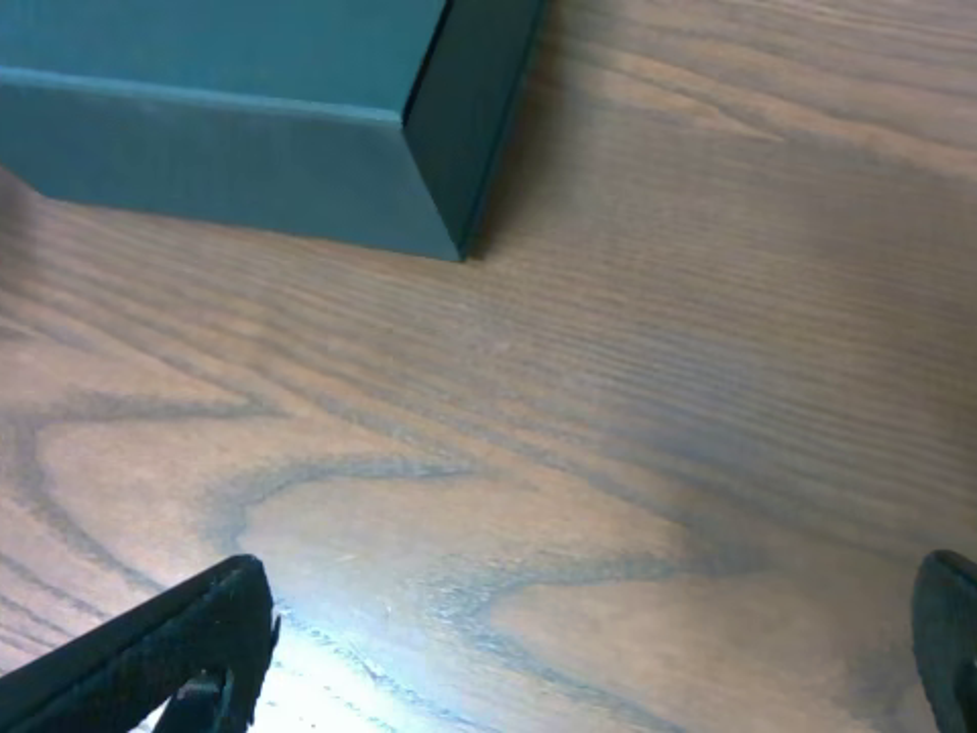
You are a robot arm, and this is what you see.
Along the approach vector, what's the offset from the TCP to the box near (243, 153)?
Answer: around 16.1 cm
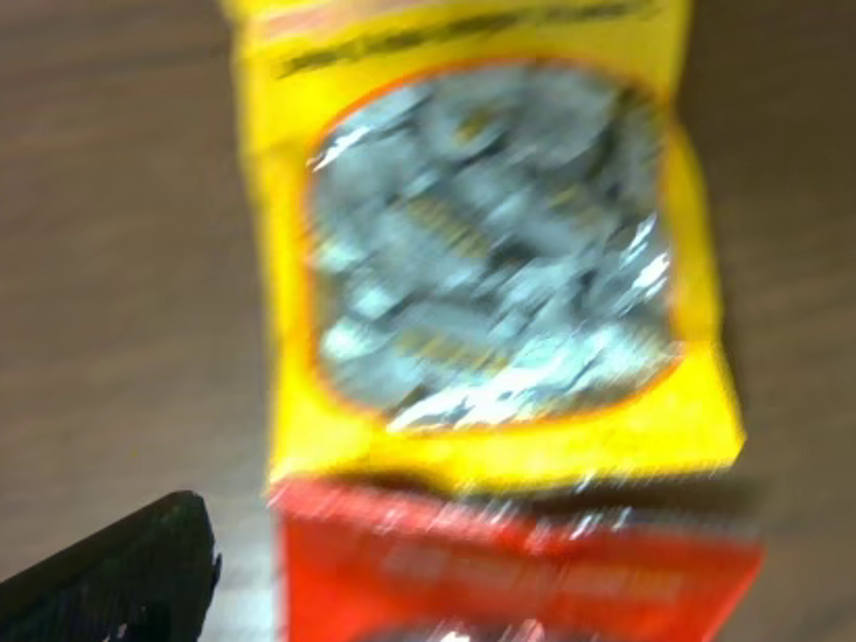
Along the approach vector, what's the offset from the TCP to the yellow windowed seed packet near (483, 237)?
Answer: around 6.0 cm
